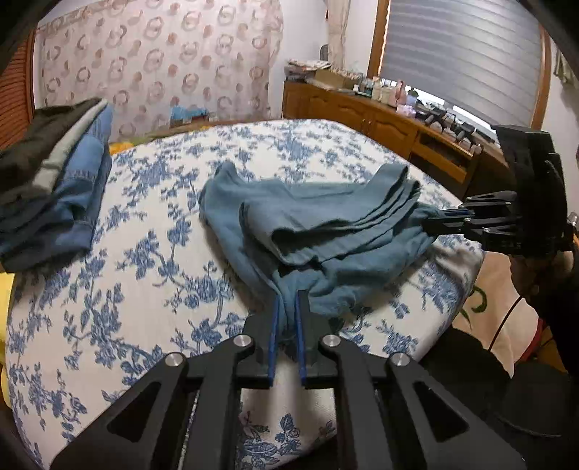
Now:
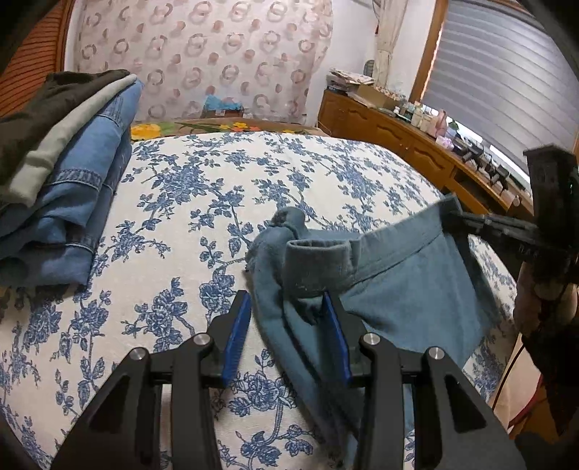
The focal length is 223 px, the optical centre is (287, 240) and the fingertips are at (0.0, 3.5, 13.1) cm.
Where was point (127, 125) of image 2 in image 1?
[106, 140]
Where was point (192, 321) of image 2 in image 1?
[162, 252]
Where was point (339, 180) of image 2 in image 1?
[279, 151]
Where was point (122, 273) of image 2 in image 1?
[114, 236]
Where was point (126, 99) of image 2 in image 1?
[103, 120]
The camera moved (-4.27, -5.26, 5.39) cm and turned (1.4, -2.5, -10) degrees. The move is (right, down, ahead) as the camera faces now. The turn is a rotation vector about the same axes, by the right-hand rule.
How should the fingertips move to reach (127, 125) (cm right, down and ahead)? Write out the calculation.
Same point in image 1: (106, 140)
Lens distortion: too large to triangulate
Depth ≈ 17.3 cm
Right of the camera ≈ -17.7 cm
Down from the camera ≈ -12.6 cm
Offset = (right, down, depth) - fingertips = (-17.7, -12.6, 17.3) - (0.0, 3.5, 13.1) = (-17.7, -16.1, 4.2) cm
Between the fingers? no
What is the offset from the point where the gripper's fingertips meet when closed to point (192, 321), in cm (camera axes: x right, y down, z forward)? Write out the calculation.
Same point in image 1: (162, 252)
Lens distortion: too large to triangulate
Depth ≈ 11.9 cm
Right of the camera ≈ -5.7 cm
Down from the camera ≈ 4.9 cm
Offset = (right, down, depth) - fingertips = (-5.7, 4.9, 11.9) - (0.0, 3.5, 13.1) = (-5.7, 1.4, -1.2) cm
Between the fingers? no
